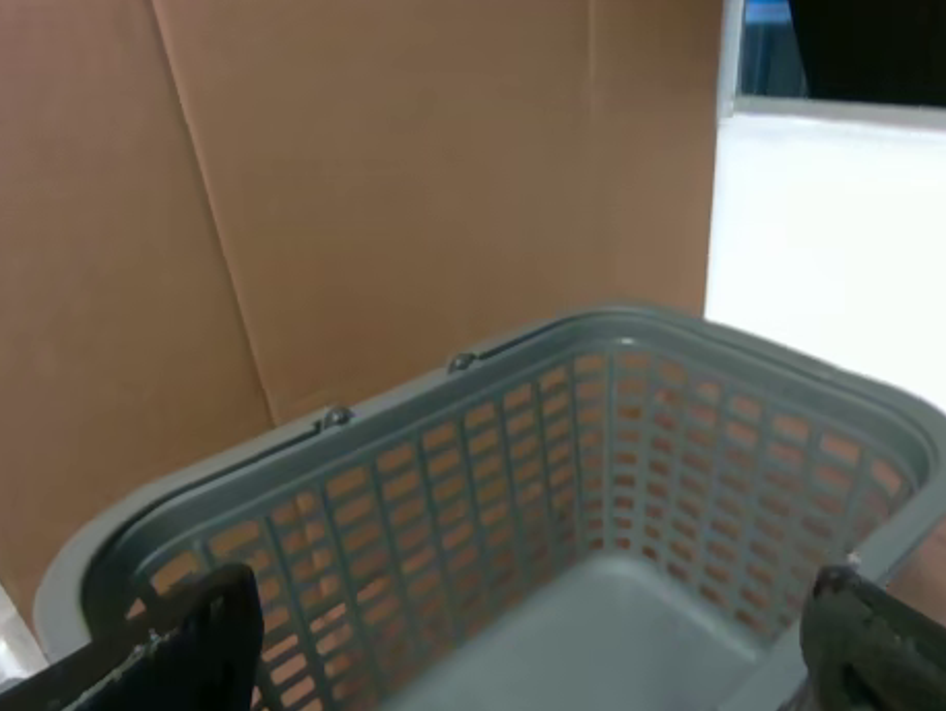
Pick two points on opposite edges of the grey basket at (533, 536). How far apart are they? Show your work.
True size ≈ 41.3 cm
Opposite edges: (93, 521), (936, 521)
Size in the image = 936 - 93 = 843 px
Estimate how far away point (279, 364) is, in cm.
52.0
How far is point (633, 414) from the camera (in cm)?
55.7
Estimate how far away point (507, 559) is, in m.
0.55
